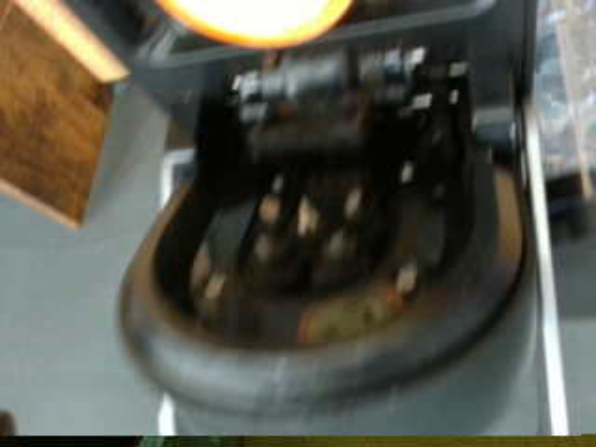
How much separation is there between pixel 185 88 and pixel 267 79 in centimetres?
2.9

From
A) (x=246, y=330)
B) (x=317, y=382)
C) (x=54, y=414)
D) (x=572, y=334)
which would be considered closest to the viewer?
(x=317, y=382)

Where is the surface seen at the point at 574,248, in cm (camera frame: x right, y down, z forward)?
(9.5, 0.9, 20.3)

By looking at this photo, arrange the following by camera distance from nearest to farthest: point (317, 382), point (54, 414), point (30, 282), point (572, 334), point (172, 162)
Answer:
point (317, 382), point (172, 162), point (572, 334), point (54, 414), point (30, 282)

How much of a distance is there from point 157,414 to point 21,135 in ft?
0.919

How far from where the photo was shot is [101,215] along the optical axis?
0.564 m

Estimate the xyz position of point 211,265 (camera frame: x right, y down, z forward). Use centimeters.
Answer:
(-2.6, 1.2, 15.3)

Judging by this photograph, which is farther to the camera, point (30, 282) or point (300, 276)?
point (30, 282)

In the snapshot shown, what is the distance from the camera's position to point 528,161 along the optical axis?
6.34 inches

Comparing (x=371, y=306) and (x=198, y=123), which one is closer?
(x=371, y=306)

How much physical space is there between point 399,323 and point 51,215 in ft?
1.709

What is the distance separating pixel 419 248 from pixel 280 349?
0.147ft

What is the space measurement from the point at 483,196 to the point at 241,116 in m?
0.080

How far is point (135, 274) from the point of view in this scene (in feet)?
0.468

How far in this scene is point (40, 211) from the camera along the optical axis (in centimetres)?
55.1

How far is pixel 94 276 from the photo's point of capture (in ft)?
1.731

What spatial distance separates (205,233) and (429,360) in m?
0.081

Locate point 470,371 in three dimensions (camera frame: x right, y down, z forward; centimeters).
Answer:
(3.2, 3.0, 11.4)

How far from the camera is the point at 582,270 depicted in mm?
224

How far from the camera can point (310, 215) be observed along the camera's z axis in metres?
0.143

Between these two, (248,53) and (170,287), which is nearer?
(170,287)

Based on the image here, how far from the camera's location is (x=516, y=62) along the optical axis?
0.524ft

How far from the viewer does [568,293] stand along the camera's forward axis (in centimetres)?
25.1
